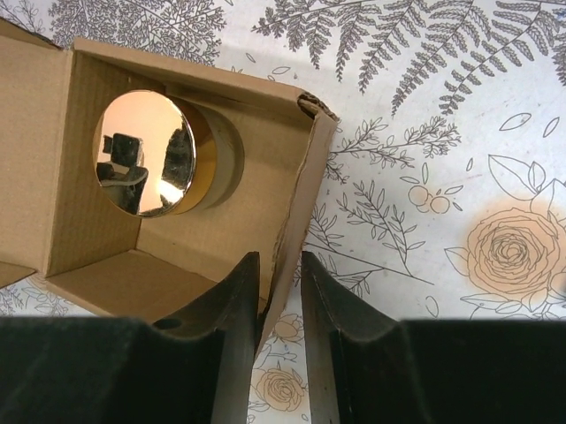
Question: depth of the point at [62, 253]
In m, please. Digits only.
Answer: 0.17

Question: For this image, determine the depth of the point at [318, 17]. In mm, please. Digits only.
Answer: 165

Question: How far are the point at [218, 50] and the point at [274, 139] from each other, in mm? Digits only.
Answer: 57

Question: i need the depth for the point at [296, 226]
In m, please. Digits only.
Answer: 0.15

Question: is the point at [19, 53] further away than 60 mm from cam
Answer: Yes

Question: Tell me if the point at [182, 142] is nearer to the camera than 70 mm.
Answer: No

